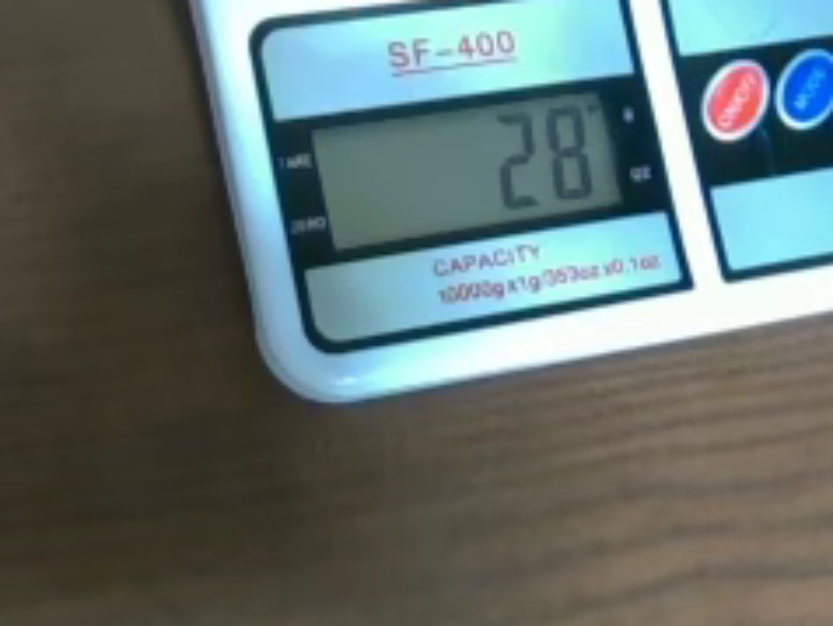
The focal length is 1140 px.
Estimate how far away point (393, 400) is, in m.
0.196
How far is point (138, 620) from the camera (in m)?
0.182
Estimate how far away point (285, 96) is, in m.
0.184
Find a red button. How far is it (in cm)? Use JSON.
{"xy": [740, 96], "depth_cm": 19.8}
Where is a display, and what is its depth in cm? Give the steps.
Location: (498, 162)
Edge pixels: (323, 191), (610, 145)
Size in pixels = sqrt((610 - 323)^2 + (191 - 145)^2) = 291 px
Real size: about 5.1 cm
Depth = focal length * real size / size in pixels = 1140 * 5.1 / 291 = 20.0 cm
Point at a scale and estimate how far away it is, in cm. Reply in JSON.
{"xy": [607, 1], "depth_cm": 19.6}
